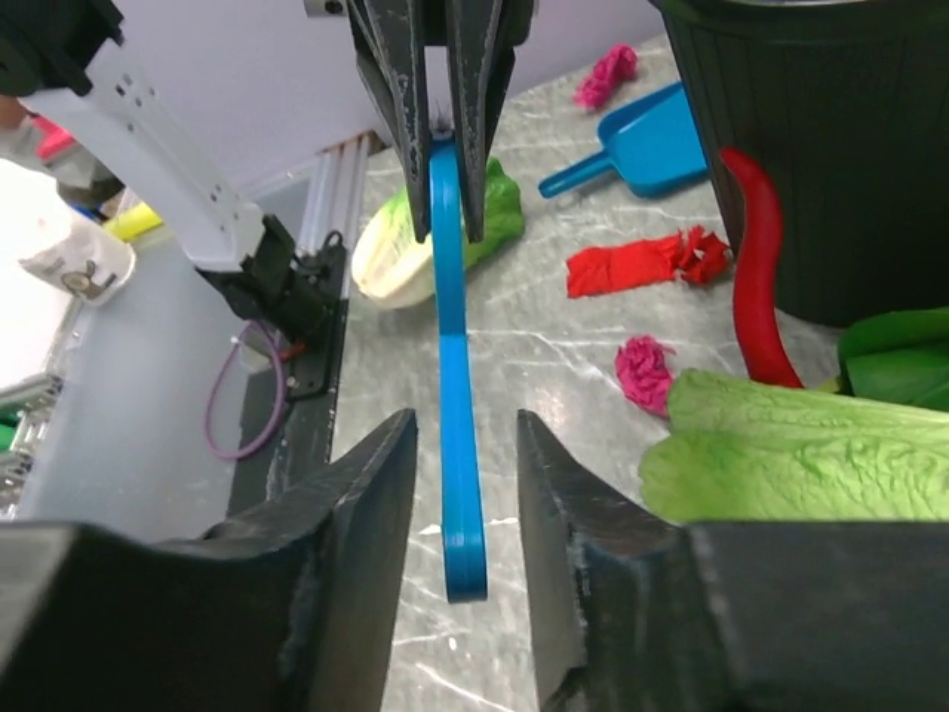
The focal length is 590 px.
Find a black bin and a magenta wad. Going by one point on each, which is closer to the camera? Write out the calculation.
Black bin: pixel (817, 134), depth ≈ 25.8 cm
Magenta wad: pixel (644, 373), depth ≈ 44.2 cm
Depths: 25.8 < 44.2
Answer: black bin
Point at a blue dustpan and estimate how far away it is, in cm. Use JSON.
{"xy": [653, 143], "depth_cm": 56.5}
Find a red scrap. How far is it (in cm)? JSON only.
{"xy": [638, 269], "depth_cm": 50.6}
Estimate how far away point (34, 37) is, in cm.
33.1
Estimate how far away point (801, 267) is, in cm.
36.2
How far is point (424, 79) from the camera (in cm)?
15.5
